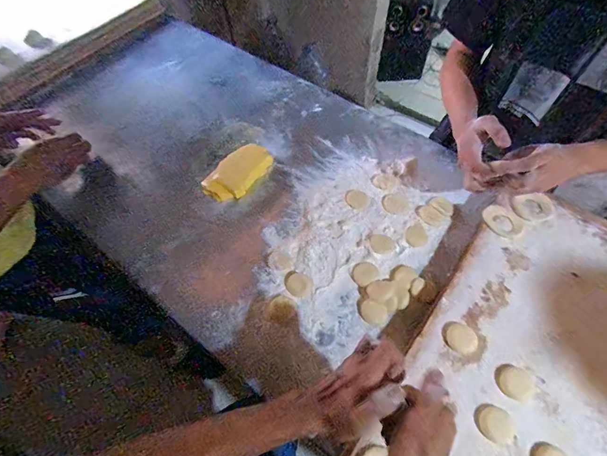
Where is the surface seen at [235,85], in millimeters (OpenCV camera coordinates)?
(-199, -415, 1006)

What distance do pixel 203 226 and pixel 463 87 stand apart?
1.912 feet

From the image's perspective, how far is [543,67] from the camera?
58.7cm

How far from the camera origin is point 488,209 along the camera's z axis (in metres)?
0.61

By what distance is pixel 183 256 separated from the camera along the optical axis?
0.65 metres

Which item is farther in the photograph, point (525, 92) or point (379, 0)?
point (379, 0)

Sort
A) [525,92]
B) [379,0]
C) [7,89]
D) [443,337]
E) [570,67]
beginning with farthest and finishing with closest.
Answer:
[379,0] > [7,89] > [525,92] > [570,67] > [443,337]

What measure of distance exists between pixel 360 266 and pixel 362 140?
32.4 centimetres

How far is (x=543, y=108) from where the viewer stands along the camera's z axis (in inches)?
23.75

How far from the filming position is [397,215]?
675 millimetres

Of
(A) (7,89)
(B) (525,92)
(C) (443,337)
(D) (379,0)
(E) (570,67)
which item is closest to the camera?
(C) (443,337)

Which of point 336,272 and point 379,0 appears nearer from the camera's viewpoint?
point 336,272

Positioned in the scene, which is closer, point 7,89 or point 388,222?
point 388,222

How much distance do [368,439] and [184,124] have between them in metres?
0.91

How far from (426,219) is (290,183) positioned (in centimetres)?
28.8

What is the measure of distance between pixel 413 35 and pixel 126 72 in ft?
5.90

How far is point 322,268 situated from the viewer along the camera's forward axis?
614mm

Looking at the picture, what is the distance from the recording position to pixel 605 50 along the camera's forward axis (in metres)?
0.52

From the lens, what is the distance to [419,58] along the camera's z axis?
2.11 metres

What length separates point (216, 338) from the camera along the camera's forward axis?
0.57 m

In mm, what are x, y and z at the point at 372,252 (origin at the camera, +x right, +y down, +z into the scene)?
(129, 45, 626)

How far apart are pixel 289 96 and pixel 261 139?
0.16 metres

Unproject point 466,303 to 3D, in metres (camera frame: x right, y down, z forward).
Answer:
(0.256, 0.119, 0.528)
